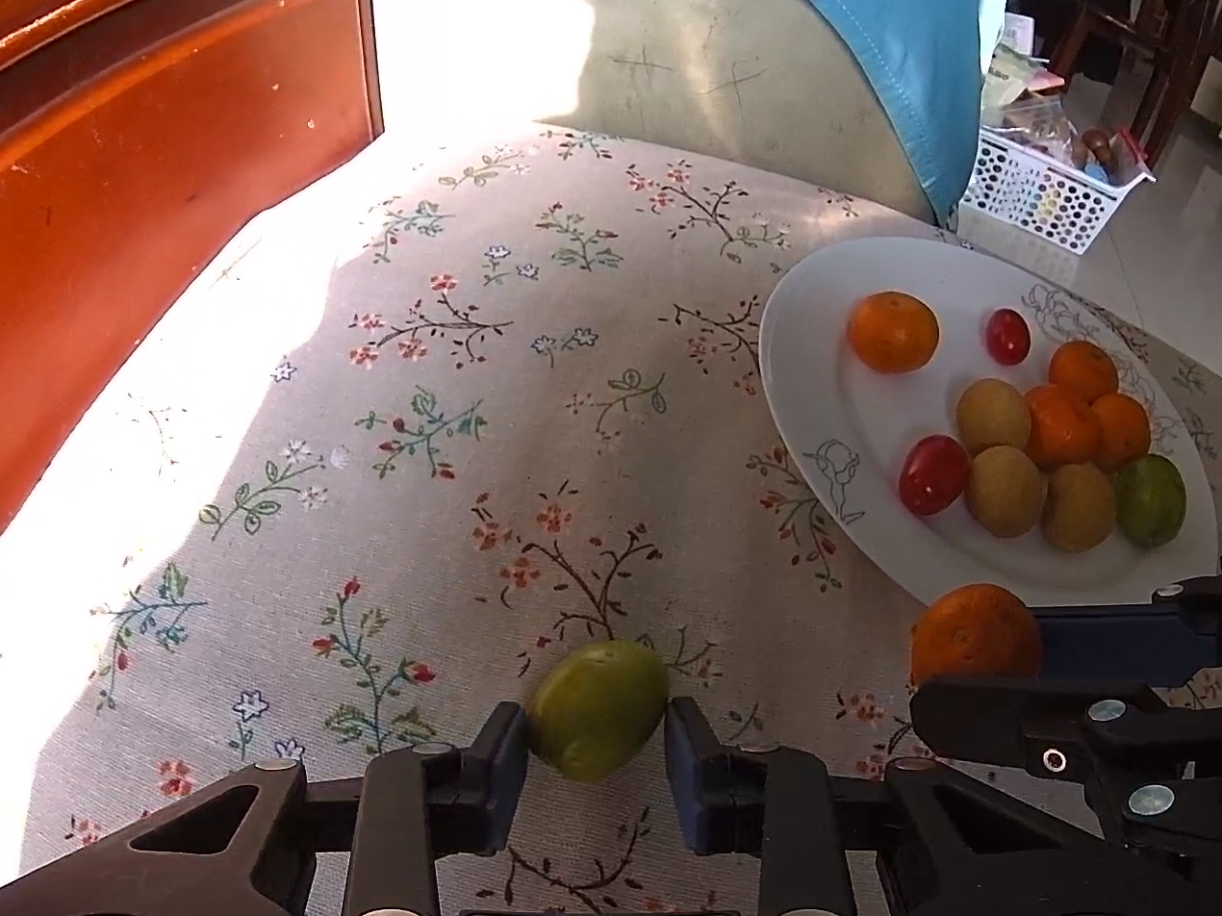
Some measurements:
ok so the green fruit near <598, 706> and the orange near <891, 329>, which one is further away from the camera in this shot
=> orange
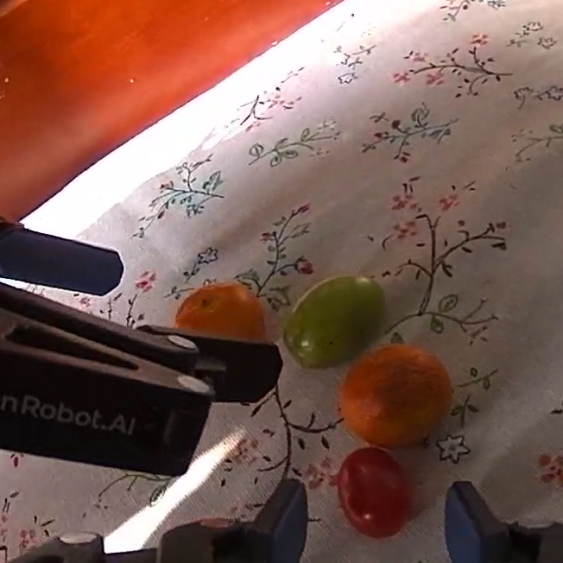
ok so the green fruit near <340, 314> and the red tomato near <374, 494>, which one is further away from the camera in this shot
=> green fruit
